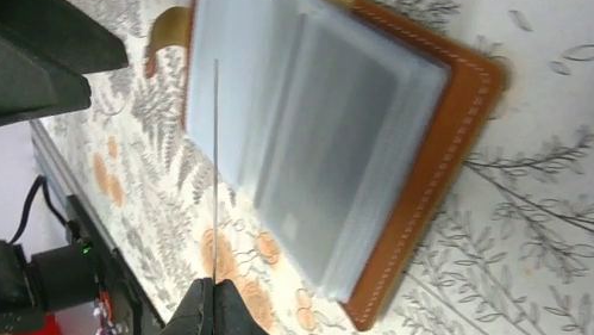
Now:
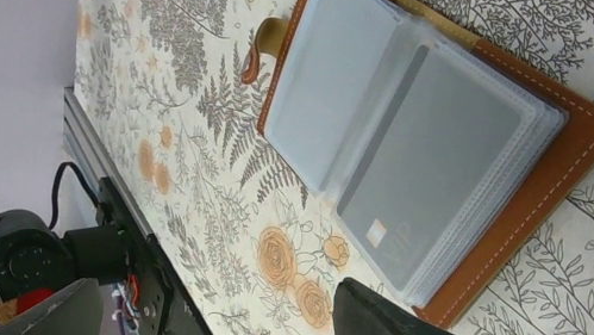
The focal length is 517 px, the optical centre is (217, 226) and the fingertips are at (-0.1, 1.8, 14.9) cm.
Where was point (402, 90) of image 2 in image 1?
[292, 66]
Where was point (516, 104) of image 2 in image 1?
[391, 65]
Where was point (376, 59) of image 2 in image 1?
[266, 36]
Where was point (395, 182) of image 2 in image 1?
[302, 169]
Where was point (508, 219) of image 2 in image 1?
[412, 195]
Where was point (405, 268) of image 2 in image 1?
[320, 261]
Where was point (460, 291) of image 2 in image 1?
[378, 280]
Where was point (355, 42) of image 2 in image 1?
[244, 21]
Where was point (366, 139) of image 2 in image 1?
[269, 126]
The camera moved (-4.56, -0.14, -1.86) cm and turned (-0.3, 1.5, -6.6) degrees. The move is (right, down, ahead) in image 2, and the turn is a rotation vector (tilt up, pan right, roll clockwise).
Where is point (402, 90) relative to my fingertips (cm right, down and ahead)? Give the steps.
Same point in image 1: (292, 66)
Lens distortion: small
Corrected for the turn = (292, 66) rotated by (0.3, -1.5, 6.6) degrees = (296, 73)
Shift in x = 296 - 402 = -106 px
Pixels from centre = 296 - 217 = 79 px
Depth = (focal length · move right - pixels from centre · move ahead) / shift = (517 · (-4.56) - 79 · (-1.86)) / (-106) = (-2357.52 - (-146.94)) / (-106) = -2210.58 / (-106) = 20.9 cm
Right of the camera = (x - centre x) · depth / focal length = (402 - 217) · 20.9 / 517 = 7.5 cm
Down from the camera = (y - centre y) · depth / focal length = (90 - 226) · 20.9 / 517 = -5.5 cm
Offset = (right, down, depth) - fingertips = (7.5, -5.5, 20.9) - (-0.1, 1.8, 14.9) = (7.6, -7.3, 6.0) cm
If I closed now, would that point be between the fingertips? no
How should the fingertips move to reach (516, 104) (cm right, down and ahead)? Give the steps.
Same point in image 1: (391, 65)
Lens distortion: small
Corrected for the turn = (391, 65) rotated by (0.3, -1.5, 6.6) degrees = (394, 84)
Shift in x = 394 - 516 = -122 px
Pixels from centre = 394 - 217 = 177 px
Depth = (focal length · move right - pixels from centre · move ahead) / shift = (517 · (-4.56) - 177 · (-1.86)) / (-122) = (-2357.52 - (-329.22)) / (-122) = -2028.3 / (-122) = 16.6 cm
Right of the camera = (x - centre x) · depth / focal length = (516 - 217) · 16.6 / 517 = 9.6 cm
Down from the camera = (y - centre y) · depth / focal length = (104 - 226) · 16.6 / 517 = -3.9 cm
Offset = (right, down, depth) - fingertips = (9.6, -3.9, 16.6) - (-0.1, 1.8, 14.9) = (9.7, -5.7, 1.7) cm
If I closed now, would that point be between the fingertips? no
